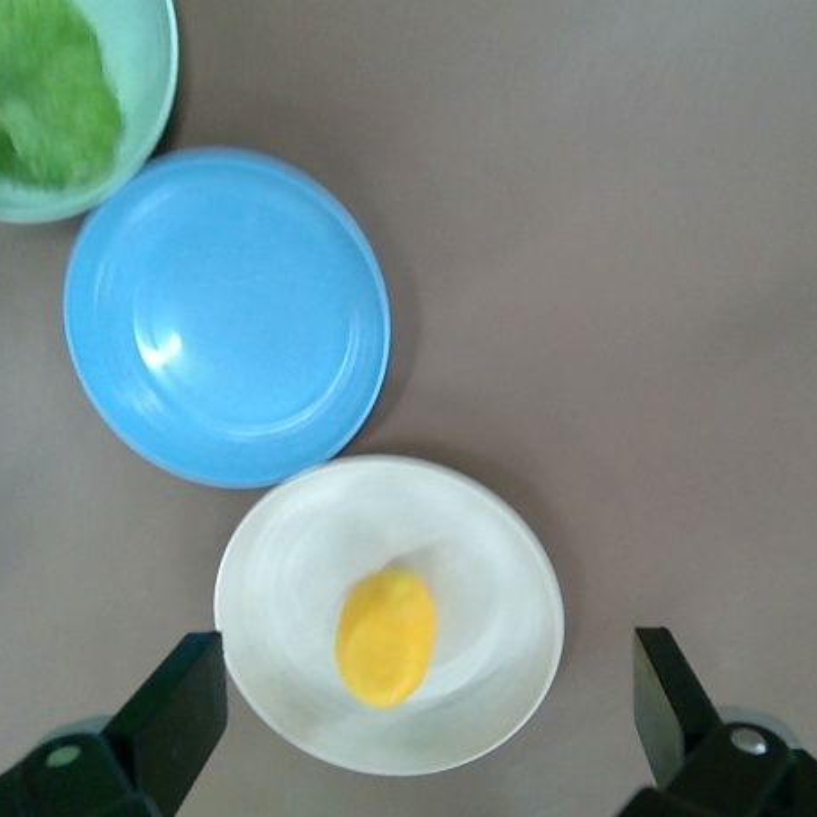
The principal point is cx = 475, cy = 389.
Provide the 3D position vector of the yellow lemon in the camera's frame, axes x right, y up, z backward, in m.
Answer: (-0.053, -0.146, -0.408)
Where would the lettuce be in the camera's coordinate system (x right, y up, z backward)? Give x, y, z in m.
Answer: (-0.250, 0.169, -0.362)
